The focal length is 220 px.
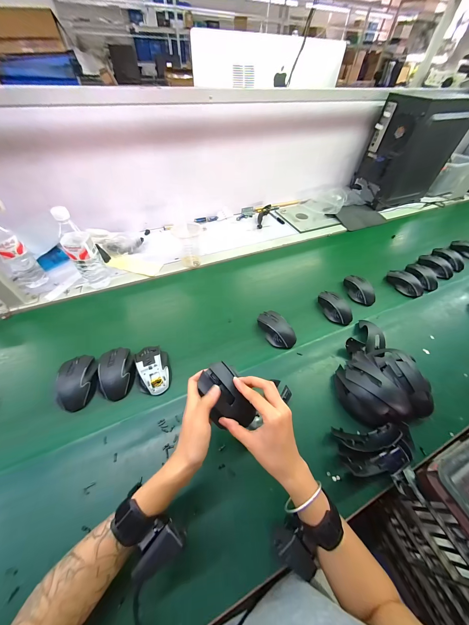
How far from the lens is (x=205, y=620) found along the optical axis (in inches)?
11.45

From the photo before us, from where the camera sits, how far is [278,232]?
0.91 metres

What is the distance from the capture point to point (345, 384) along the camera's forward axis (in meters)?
0.46

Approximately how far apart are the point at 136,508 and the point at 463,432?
599 mm

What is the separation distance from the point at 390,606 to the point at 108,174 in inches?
44.97

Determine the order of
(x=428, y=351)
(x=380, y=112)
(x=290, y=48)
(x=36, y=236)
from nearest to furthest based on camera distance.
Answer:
1. (x=428, y=351)
2. (x=36, y=236)
3. (x=290, y=48)
4. (x=380, y=112)

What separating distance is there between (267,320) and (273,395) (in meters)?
0.28

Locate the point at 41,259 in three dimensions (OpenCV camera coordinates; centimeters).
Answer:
(-62.3, -17.0, 70.5)

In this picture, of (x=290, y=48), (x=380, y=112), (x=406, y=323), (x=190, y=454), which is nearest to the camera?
(x=190, y=454)

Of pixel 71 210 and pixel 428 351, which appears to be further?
pixel 71 210

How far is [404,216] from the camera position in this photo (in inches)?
41.83

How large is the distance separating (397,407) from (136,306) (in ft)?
2.63

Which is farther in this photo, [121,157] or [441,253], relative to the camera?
[441,253]

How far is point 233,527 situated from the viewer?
1.149 ft

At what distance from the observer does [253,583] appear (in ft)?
1.02

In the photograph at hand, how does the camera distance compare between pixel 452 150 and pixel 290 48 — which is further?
pixel 452 150

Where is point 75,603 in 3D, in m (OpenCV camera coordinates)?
(-0.174, 0.319, 0.239)

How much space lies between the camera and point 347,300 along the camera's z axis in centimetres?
69.8

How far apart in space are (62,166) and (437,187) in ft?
5.62

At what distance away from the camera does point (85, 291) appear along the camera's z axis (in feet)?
2.12

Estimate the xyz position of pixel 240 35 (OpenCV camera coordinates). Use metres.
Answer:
(0.020, -0.955, 0.753)

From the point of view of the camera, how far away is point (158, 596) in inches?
11.61

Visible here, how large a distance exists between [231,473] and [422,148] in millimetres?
1376
